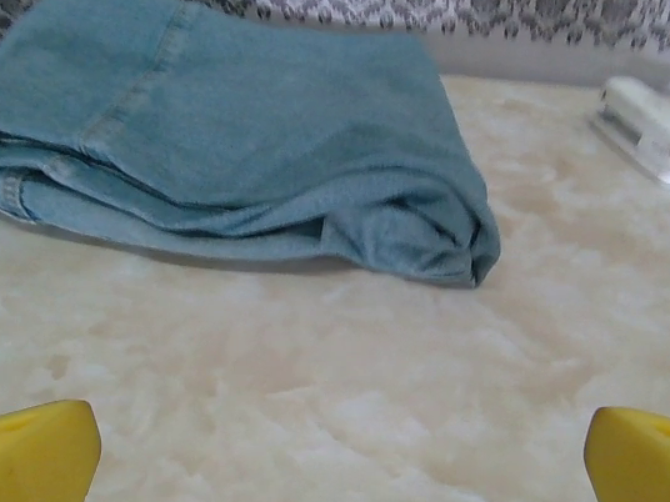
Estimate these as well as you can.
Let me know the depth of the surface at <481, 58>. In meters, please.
0.481
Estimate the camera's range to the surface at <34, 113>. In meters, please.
0.288
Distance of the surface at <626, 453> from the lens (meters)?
0.082
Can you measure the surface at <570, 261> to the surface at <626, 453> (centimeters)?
22.6
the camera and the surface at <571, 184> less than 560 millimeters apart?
Yes
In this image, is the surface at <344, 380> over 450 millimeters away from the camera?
No
